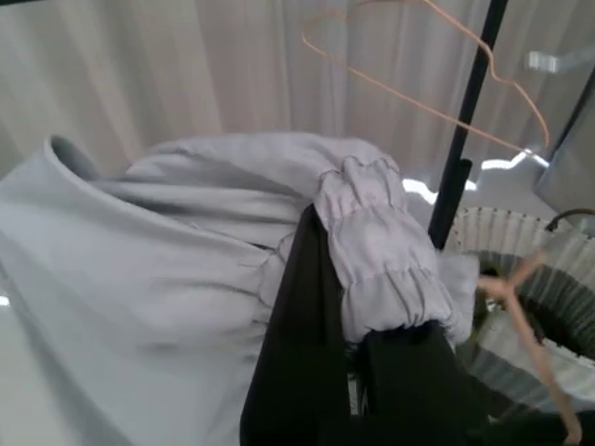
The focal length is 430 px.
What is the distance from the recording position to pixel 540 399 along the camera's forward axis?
94.3 centimetres

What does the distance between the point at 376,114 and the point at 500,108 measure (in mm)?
547

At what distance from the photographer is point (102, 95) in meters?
1.116

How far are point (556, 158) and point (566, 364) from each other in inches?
44.52

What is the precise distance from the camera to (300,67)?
124.2 cm

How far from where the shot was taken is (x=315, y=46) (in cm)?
121.0

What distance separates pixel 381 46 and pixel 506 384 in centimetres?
99.3

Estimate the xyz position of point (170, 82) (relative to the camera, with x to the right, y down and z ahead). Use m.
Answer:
(-0.345, -0.383, 1.158)

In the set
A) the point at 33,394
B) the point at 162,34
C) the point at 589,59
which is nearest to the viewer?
the point at 162,34

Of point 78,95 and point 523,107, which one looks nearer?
point 78,95

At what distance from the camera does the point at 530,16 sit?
1363 millimetres

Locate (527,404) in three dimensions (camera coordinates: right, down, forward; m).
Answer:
(0.548, 0.434, 0.992)

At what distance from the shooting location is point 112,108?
1.150m

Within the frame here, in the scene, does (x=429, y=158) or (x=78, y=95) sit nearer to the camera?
(x=78, y=95)

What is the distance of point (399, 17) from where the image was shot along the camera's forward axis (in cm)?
122.9

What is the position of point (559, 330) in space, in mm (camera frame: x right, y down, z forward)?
(728, 300, 1160)

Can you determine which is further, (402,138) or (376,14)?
(402,138)

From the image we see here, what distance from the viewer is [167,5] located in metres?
1.018

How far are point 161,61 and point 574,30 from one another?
1.399 metres

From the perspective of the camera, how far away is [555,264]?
1079 mm

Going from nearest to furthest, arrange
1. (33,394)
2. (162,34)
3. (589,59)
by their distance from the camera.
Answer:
(162,34) < (33,394) < (589,59)

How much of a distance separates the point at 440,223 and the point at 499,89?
38.19 inches

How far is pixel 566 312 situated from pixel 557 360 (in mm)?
382
